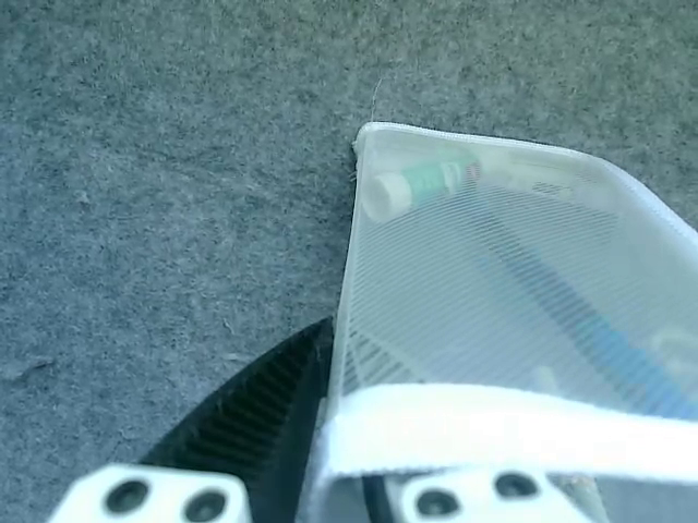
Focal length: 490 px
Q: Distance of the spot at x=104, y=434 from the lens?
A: 275 millimetres
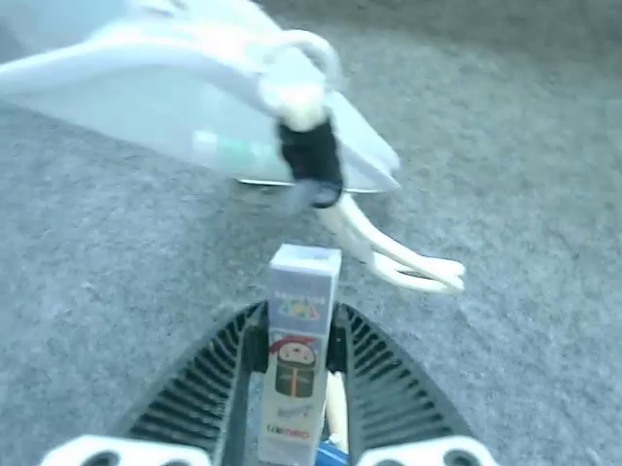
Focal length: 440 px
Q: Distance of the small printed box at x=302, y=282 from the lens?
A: 116 millimetres
